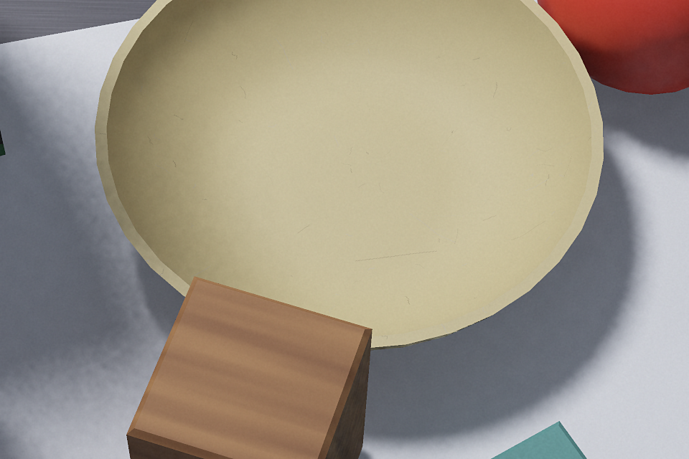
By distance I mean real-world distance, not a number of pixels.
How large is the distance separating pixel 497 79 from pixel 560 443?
119 mm

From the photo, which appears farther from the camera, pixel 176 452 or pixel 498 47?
pixel 498 47

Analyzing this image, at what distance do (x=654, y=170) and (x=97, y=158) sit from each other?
152mm

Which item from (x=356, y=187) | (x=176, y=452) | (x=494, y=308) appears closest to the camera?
(x=176, y=452)

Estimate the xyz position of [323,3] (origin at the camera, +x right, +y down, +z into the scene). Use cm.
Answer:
(-0.6, -6.3, 51.6)

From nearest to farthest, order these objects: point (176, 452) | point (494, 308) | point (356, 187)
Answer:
point (176, 452)
point (494, 308)
point (356, 187)

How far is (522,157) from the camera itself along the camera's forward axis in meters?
0.496

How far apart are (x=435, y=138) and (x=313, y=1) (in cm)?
5.2

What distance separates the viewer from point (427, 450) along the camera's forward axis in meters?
0.461

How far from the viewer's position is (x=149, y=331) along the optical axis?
47.7cm

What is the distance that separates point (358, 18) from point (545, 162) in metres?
0.070

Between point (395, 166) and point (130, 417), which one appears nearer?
point (130, 417)

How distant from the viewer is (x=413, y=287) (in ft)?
1.573

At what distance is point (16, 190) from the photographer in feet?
1.635

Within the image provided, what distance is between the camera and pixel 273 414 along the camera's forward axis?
1.299 ft

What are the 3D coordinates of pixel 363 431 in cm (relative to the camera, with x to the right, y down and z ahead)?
(0.5, 4.9, 45.2)

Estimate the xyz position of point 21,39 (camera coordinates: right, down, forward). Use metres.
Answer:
(-0.091, -0.054, 0.526)

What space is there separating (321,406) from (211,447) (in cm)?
2.5

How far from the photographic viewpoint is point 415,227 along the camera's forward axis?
49.1 cm

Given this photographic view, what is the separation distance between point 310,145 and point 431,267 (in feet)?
0.163

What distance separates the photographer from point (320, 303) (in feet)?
1.560

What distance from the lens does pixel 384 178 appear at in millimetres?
499

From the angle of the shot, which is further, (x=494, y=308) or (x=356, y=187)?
(x=356, y=187)
